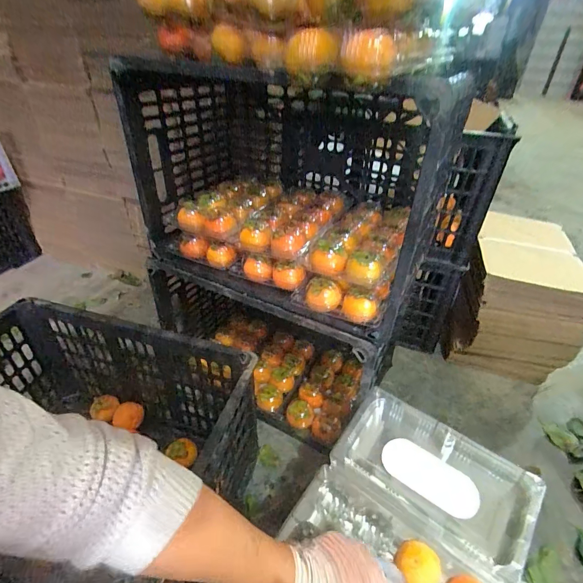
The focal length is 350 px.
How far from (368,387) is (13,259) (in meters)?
1.415

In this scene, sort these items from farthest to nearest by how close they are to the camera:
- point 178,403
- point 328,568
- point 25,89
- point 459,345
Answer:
point 25,89
point 459,345
point 178,403
point 328,568

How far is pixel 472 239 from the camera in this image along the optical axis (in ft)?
2.589

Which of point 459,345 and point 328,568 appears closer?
point 328,568

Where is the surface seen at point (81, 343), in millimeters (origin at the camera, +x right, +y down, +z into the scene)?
(-423, 105, 700)

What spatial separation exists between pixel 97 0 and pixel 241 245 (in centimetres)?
57.2

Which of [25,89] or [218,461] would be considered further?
[25,89]

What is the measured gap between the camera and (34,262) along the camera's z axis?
135.6cm

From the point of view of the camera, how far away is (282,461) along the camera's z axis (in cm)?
72.7

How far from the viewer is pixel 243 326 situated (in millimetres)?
985

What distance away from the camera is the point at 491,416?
0.845m

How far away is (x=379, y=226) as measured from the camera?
0.606 meters

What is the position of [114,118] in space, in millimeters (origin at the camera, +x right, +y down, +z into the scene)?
(-479, -469, 939)

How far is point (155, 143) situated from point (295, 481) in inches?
27.34

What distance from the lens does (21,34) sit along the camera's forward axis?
3.090 feet

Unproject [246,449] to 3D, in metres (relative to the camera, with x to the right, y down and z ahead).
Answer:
(-0.087, 0.306, 0.672)

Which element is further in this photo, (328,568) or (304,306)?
(304,306)

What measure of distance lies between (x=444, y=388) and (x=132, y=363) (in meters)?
0.746

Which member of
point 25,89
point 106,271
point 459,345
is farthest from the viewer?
point 106,271

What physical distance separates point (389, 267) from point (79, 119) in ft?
3.318

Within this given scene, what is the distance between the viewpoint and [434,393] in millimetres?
889

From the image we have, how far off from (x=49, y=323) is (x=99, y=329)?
0.131m

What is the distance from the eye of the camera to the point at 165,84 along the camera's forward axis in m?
0.632
